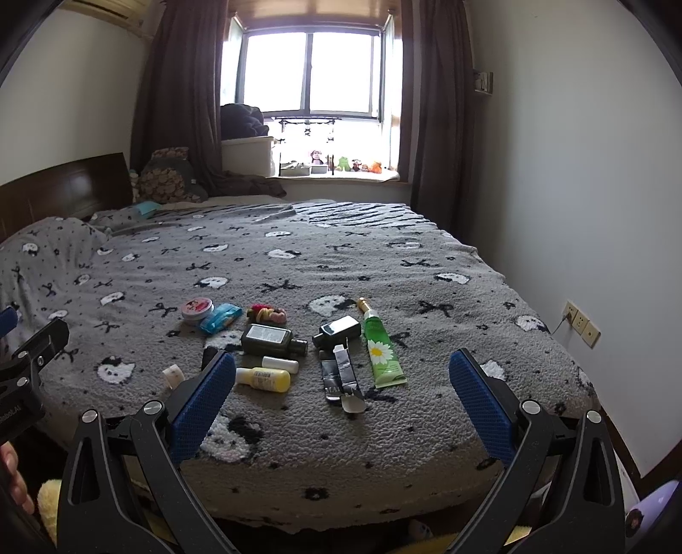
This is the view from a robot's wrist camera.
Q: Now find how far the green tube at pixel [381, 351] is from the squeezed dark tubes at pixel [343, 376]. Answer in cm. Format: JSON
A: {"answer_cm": 9.4}
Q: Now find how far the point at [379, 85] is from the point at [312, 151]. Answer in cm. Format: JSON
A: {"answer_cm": 96.0}
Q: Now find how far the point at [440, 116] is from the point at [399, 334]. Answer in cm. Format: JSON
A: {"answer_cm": 167.5}
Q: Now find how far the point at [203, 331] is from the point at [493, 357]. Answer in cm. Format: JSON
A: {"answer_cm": 52.2}
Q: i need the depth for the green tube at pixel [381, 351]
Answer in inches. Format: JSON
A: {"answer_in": 15.8}
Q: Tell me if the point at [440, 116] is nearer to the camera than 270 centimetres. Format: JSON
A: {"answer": true}
